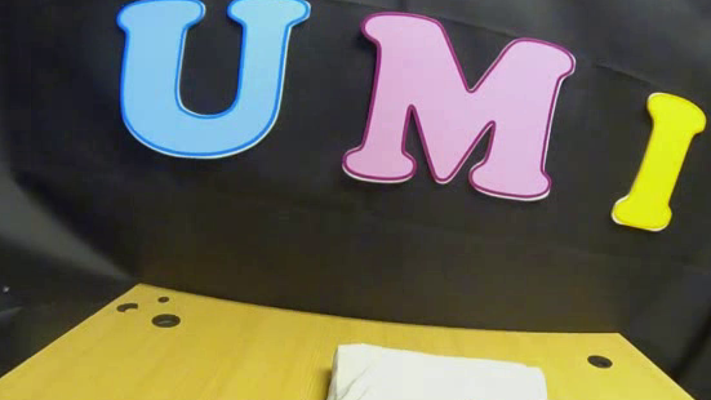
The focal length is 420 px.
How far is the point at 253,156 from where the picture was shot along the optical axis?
66.5 cm

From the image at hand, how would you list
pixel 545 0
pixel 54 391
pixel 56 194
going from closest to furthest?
1. pixel 54 391
2. pixel 545 0
3. pixel 56 194

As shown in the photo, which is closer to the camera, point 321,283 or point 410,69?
point 410,69

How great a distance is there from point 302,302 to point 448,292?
29.3cm

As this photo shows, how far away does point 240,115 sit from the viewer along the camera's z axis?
635mm

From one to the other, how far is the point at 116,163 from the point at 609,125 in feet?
2.956

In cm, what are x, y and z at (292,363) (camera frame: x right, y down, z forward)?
(-10.5, 30.1, 62.0)

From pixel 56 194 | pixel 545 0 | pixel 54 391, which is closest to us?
pixel 54 391

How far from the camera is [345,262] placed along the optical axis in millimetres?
749

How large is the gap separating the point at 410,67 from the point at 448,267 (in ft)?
1.331

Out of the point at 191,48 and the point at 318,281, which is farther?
the point at 318,281

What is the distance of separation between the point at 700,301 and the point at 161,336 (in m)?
1.205

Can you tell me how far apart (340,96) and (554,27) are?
0.396m

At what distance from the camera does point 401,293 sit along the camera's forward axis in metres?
0.767

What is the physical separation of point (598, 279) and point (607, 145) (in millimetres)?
313

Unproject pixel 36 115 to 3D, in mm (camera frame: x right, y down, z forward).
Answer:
(-635, -208, 630)

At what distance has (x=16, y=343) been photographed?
659mm

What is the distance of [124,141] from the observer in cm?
65.5

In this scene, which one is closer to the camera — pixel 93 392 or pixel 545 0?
pixel 93 392

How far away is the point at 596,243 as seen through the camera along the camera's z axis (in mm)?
704

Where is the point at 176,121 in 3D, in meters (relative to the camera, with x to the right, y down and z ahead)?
(-0.298, -0.152, 0.633)

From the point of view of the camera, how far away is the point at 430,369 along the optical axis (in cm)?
53.8

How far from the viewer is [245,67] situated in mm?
615
